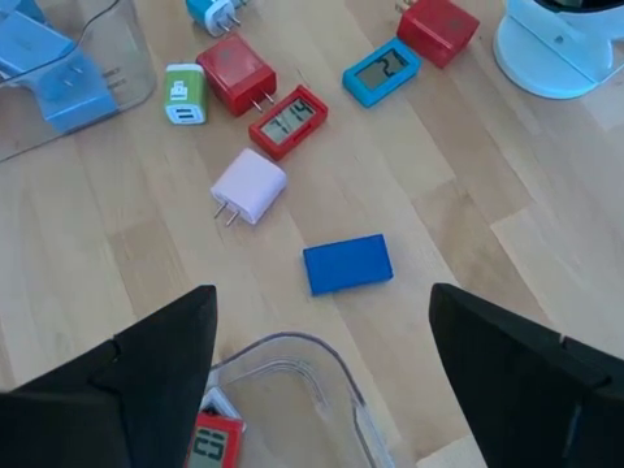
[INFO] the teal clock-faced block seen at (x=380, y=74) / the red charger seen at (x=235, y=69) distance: 13 cm
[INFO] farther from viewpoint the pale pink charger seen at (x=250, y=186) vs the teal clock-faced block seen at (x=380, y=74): the teal clock-faced block
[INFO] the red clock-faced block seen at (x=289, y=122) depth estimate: 36 cm
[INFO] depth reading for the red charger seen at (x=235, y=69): 35 cm
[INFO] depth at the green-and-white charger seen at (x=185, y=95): 34 cm
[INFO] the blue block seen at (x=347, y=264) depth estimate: 32 cm
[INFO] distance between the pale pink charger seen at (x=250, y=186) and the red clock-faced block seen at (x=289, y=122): 7 cm
